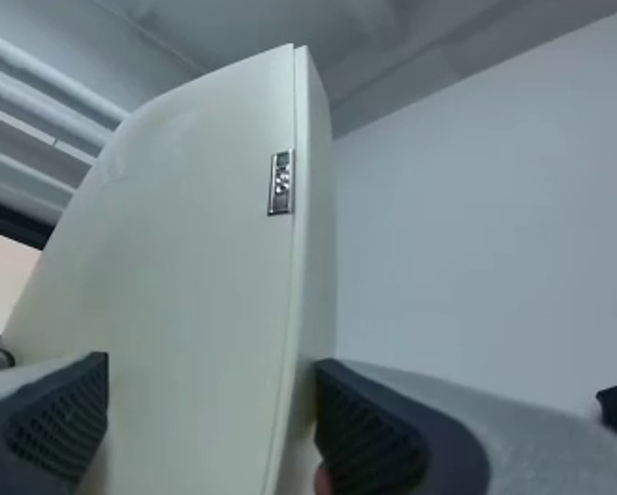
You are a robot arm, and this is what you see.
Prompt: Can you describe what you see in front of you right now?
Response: I'm looking up at a large, smooth off-white object with a rounded top and a small silvery badge or fitting near its edge. My two dark, ridged gripper fingers are at the bottom of the view. Behind it are a plain pale wall, a grey ceiling and some pipe-like bars on the left.

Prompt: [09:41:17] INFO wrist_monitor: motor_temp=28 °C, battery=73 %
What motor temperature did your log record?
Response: 28 °C

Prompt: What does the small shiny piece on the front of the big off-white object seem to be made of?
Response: Metal, or metal-look plastic

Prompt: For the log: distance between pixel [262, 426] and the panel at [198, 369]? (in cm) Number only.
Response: 2.7

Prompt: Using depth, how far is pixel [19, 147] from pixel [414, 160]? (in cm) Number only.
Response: 180.5

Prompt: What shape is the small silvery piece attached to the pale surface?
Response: A narrow upright rectangle

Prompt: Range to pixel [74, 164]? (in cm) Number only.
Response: 95.5

